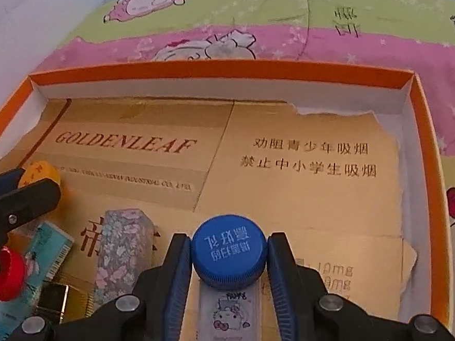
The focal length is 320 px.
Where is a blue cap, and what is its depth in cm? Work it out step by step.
Pixel: (229, 257)
Opposite edges: (229, 214), (229, 291)
Size in pixels = 291 - 214 = 77 px
Actual size ≈ 3.0 cm
Depth = focal length · actual size / size in pixels = 320 · 3.0 / 77 = 12.5 cm
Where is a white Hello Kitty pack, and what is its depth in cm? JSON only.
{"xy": [229, 337], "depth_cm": 10.8}
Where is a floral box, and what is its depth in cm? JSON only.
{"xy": [120, 249], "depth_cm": 12.9}
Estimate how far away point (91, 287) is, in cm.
14.0
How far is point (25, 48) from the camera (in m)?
0.31
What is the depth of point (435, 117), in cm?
17.6
